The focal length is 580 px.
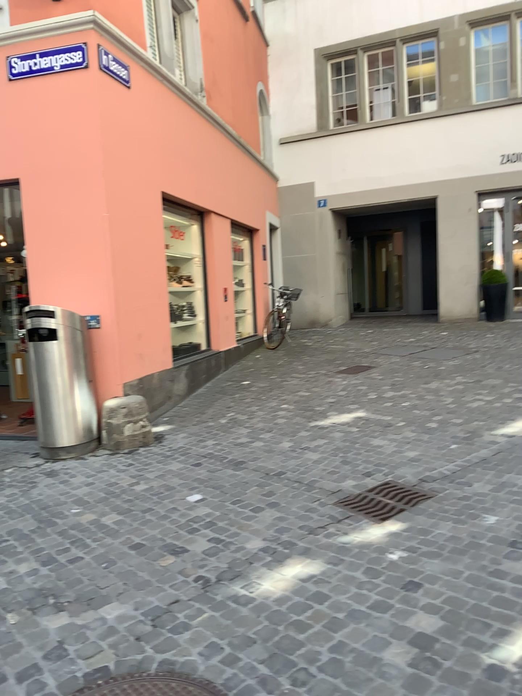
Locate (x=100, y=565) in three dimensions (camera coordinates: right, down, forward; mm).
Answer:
(-799, 1087, 2873)

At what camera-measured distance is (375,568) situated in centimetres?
264

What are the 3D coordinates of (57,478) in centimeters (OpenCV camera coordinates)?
(-152, 98, 430)

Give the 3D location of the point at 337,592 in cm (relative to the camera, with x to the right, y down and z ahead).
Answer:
(32, 104, 245)

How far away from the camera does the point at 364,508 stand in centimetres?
334

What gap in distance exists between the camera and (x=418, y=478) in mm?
3723

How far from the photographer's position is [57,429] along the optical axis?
4.88 metres

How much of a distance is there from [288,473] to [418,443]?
108cm

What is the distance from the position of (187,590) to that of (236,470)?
1625mm

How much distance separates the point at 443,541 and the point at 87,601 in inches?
66.7

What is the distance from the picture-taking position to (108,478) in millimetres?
4203

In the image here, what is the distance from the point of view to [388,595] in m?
2.40

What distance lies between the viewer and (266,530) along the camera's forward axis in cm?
314

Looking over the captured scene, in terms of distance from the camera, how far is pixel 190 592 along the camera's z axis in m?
2.55

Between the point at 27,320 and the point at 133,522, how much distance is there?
2.21m

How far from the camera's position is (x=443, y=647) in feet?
6.70
